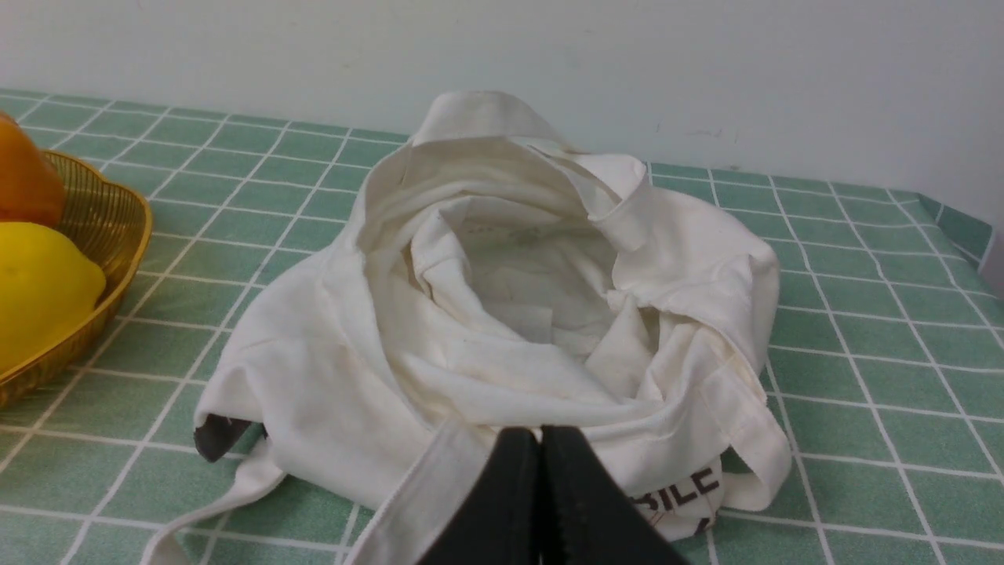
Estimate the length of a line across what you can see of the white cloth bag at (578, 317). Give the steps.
True size: about 23.9 cm
Edges: (229, 341), (775, 305)
Apparent size = sqrt((775 - 229)^2 + (341 - 305)^2) = 547 px
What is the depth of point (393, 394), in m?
0.291
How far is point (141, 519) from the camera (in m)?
0.272
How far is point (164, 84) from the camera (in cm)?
54.5
